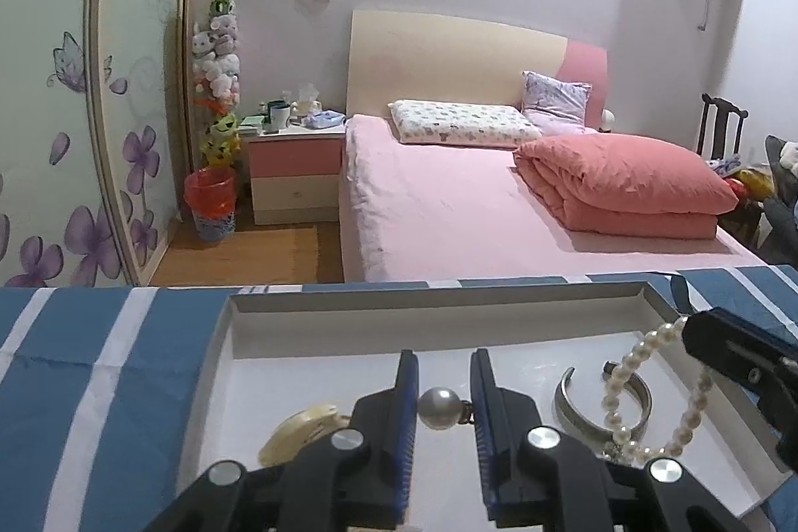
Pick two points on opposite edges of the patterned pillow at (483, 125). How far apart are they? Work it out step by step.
Actual size ≈ 67.2 cm
Opposite edges: (391, 120), (539, 129)
Apparent size = √((539 − 391)² + (129 − 120)²) = 148 px
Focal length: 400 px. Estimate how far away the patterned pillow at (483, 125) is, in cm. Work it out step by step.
Distance = focal length × actual size / apparent size = 400 × 67.2 / 148 = 181.6 cm
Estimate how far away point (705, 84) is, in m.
2.349
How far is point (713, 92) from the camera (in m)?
2.371
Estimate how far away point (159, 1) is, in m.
1.122
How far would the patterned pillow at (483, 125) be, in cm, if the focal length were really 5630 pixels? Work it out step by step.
Distance = focal length × actual size / apparent size = 5630 × 67.2 / 148 = 2556.3 cm
